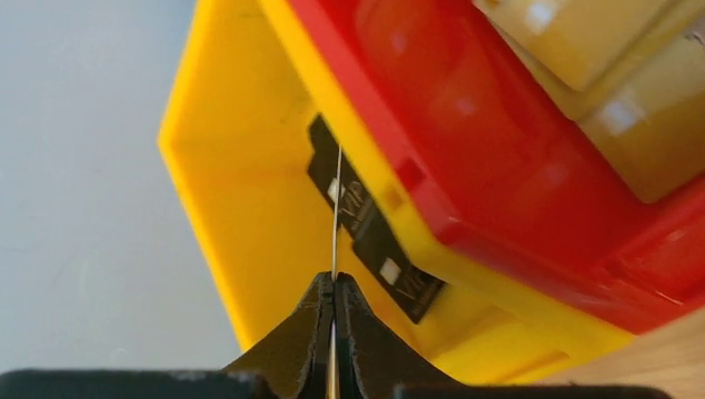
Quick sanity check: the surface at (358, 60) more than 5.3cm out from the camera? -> yes
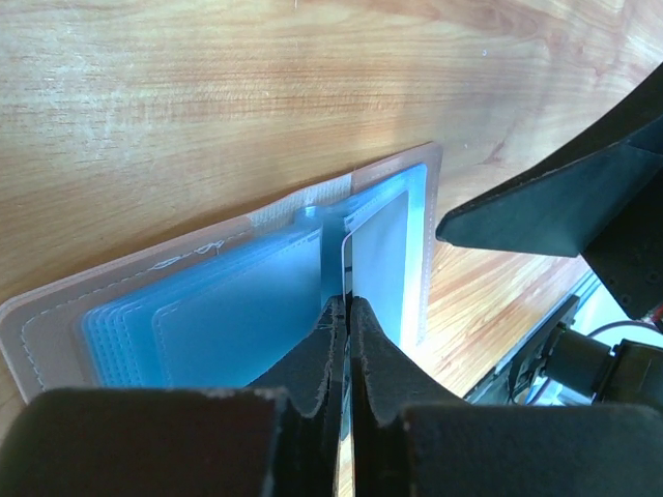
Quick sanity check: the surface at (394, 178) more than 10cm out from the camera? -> yes
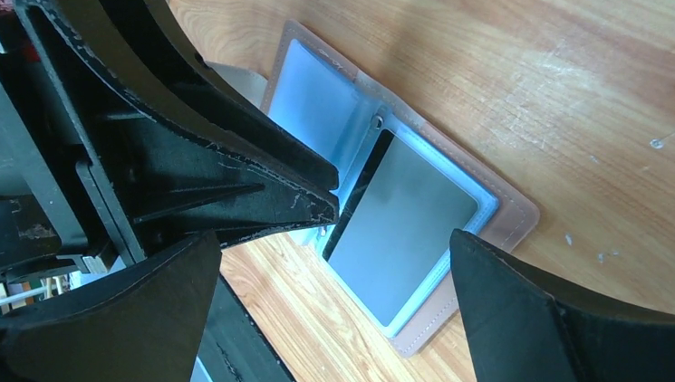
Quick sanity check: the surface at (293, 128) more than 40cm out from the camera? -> no
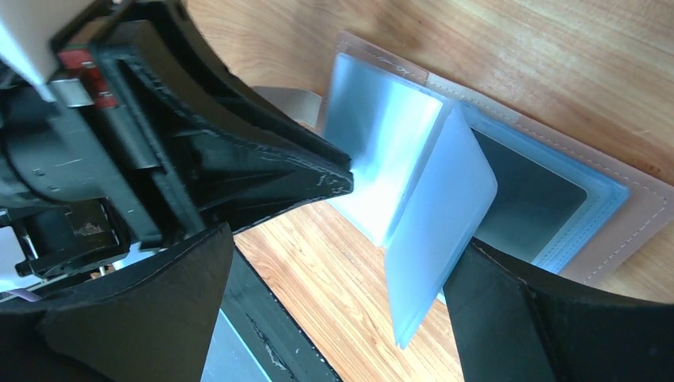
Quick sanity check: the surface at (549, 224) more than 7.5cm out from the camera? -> yes
